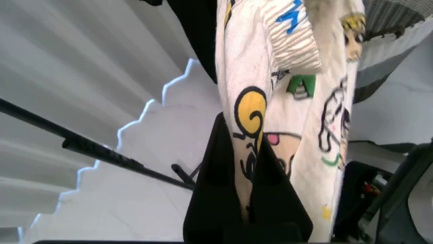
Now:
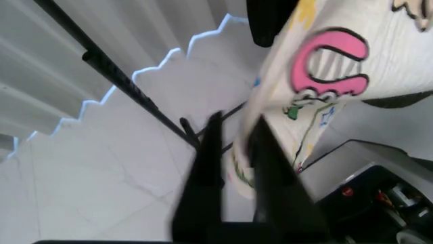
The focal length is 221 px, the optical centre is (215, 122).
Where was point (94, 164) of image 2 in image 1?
[100, 231]
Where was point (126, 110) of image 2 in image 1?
[120, 169]
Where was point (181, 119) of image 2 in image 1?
[173, 166]
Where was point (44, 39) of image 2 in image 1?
[30, 128]
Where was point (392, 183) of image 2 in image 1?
[373, 173]
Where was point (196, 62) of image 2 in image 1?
[174, 107]
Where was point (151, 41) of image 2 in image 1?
[128, 101]
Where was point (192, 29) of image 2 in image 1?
[161, 79]
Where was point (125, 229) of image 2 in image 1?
out of view
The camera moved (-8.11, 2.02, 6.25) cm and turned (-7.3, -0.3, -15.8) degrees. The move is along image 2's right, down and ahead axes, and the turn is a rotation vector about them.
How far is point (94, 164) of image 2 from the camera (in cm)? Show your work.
In image 1: (100, 231)
Lens distortion: small
Without the rotation = (100, 231) rotated by (7.3, 0.3, 15.8) degrees = (86, 165)
Shift in x = 86 - 94 = -8 px, too small to triangulate
Depth: about 117.6 cm
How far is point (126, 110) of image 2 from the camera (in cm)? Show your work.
In image 1: (120, 169)
Lens distortion: small
Without the rotation = (120, 169) rotated by (7.3, 0.3, 15.8) degrees = (117, 114)
Shift in x = 117 - 126 = -9 px, too small to triangulate
Depth: about 126.6 cm
